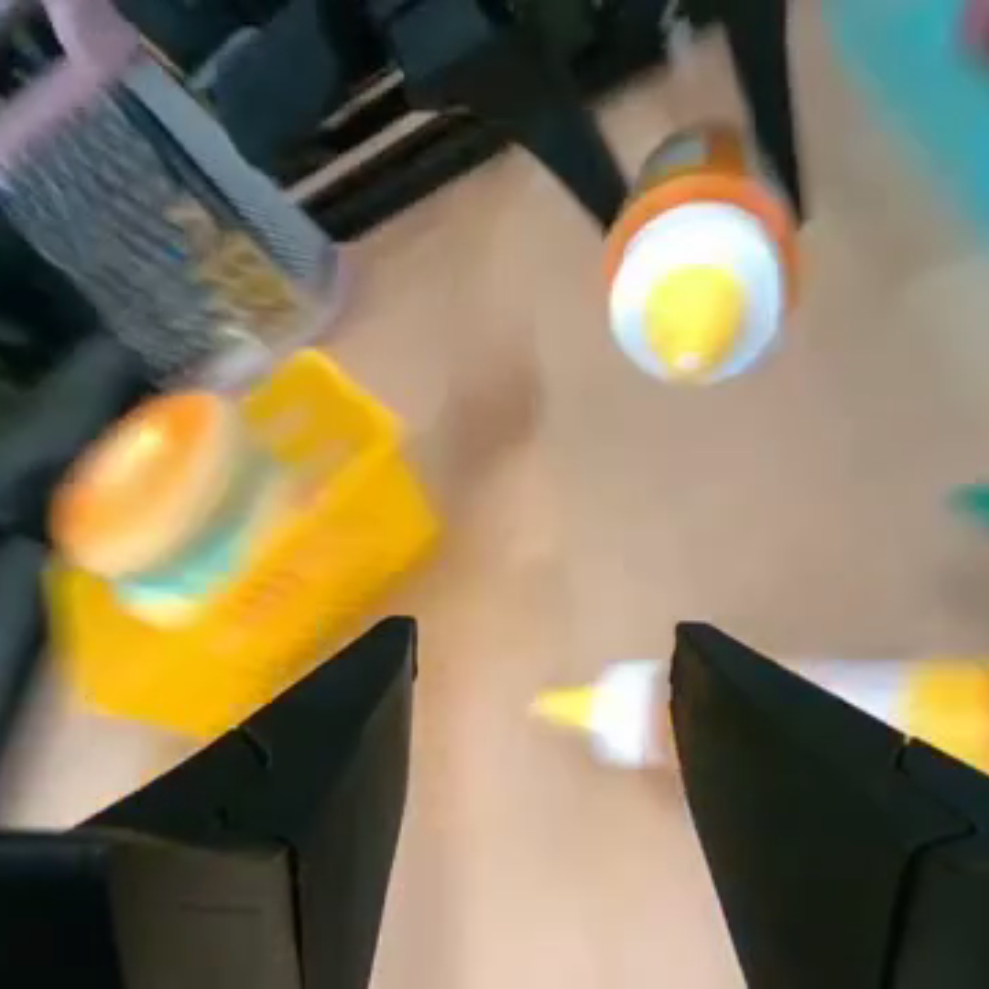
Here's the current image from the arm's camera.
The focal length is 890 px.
Query: If we only count the gripper's forward direction, how far is the basket @ (188, 677) from the fingertips?
Result: 18.6 cm
Query: Which way should the end effector shift to line up with the orange-bodied food colouring bottle @ (701, 237), left or right?
Result: Right
Query: by how far is the orange-bodied food colouring bottle @ (701, 237) above or below the gripper axis in the wrist cam image
Result: 4.7 cm up
Query: how much do we translate the arm in the plane normal to the approach direction to target the basket @ (188, 677)
Result: 10.8 cm left; 11.5 cm down
Query: What depth would a depth sensor at the camera report for the orange-bodied food colouring bottle @ (701, 237)?
Result: 14.2 cm
